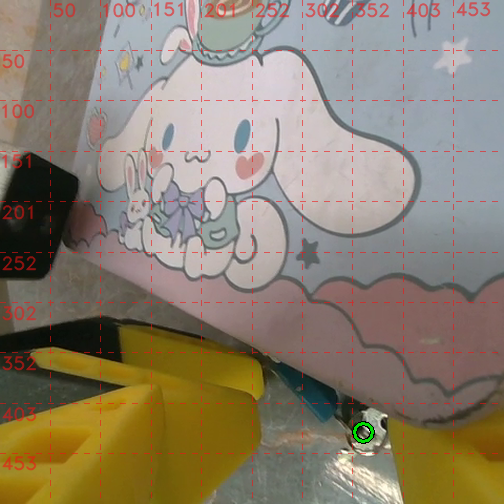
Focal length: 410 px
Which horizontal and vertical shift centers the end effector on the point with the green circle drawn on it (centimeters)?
right 3.1, then down 5.1
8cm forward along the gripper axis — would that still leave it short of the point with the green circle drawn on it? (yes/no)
no
